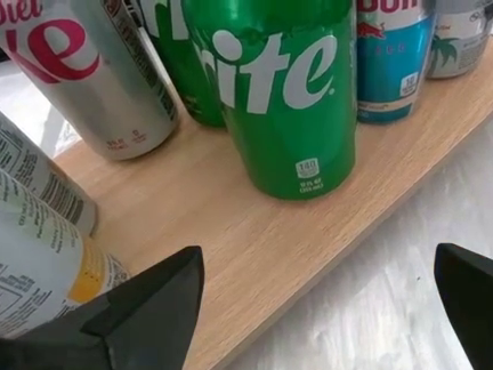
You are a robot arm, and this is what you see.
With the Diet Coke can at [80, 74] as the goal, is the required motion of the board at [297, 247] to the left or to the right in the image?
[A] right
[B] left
B
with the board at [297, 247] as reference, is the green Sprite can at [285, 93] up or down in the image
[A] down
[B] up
B
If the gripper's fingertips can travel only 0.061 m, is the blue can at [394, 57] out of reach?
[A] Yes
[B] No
A
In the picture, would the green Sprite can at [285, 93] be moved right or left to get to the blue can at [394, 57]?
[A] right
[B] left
A
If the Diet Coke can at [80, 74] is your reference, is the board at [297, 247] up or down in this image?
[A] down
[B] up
A
